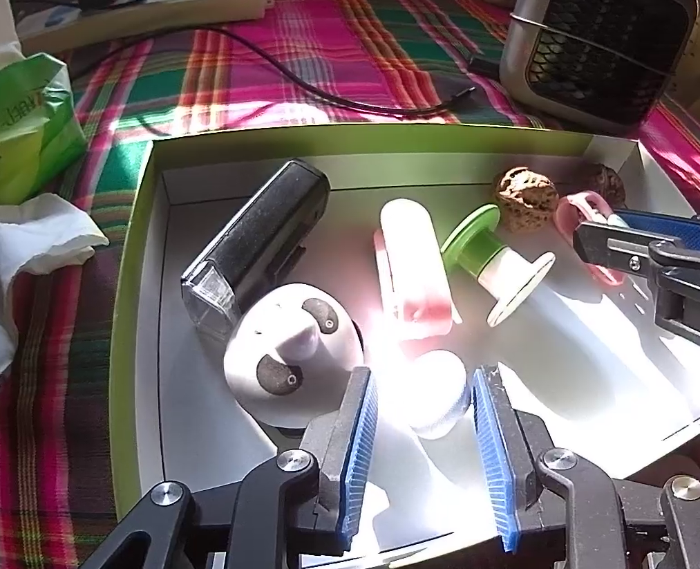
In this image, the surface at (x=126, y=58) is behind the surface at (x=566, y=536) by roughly 19.7 centimeters.
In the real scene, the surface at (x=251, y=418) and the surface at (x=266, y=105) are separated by 16.5 centimeters, point to point.
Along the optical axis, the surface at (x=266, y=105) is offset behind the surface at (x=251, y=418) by 9.0 centimeters.
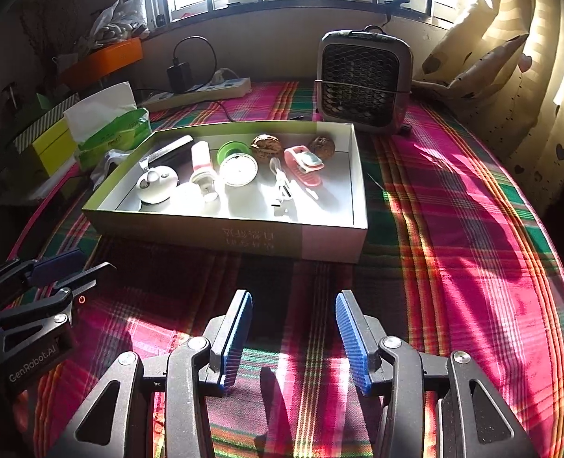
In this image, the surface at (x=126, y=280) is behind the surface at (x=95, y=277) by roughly 4.1 centimeters.
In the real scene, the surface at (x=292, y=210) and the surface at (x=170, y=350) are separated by 13.7 centimeters, point to point.
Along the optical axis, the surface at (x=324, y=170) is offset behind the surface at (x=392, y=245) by 6.2 centimeters.
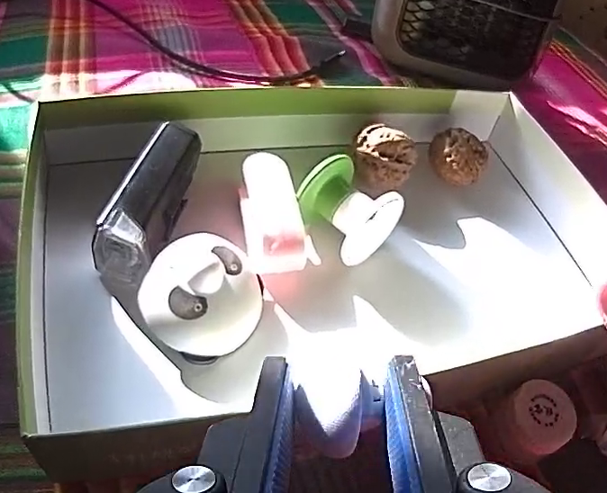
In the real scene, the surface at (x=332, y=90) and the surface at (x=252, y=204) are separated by 7.7 centimeters, point to point.
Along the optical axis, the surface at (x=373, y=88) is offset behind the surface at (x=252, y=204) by 4.9 centimeters.
